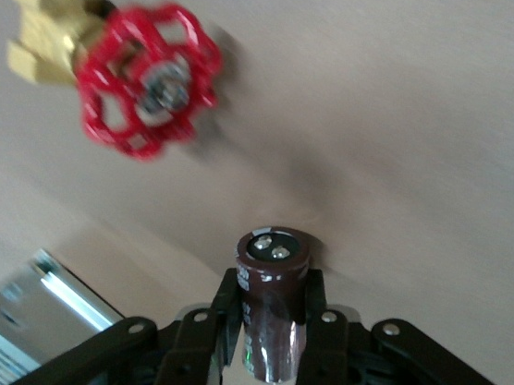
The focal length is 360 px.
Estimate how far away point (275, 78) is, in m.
0.135
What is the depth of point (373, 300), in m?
0.163
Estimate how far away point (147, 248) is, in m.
0.177
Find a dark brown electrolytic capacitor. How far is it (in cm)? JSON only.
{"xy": [273, 253], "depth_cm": 14.1}
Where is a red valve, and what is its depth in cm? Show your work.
Location: (166, 76)
Edge pixels: (111, 146), (190, 13)
Apparent span = √((190 − 111)² + (146 − 13)²) = 155 px
True span ≈ 4.7 cm
Distance from the camera = focal length × true span ÷ apparent span = 360 × 4.7 ÷ 155 = 10.9 cm
